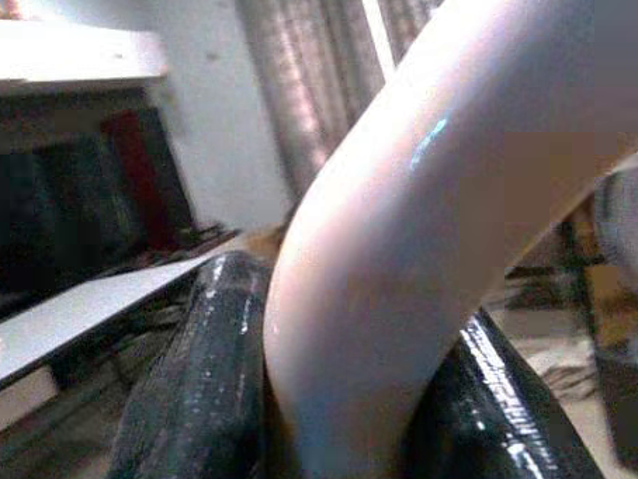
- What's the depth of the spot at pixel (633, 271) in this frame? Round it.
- ~107 centimetres
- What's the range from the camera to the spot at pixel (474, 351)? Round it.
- ~7 centimetres
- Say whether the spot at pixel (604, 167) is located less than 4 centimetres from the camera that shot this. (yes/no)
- no
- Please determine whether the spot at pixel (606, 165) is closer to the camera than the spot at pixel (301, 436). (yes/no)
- no
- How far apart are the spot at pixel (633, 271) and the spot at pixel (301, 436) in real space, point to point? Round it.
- ~115 centimetres
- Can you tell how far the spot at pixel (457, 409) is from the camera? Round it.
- ~6 centimetres
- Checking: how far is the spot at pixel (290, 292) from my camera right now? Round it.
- ~6 centimetres
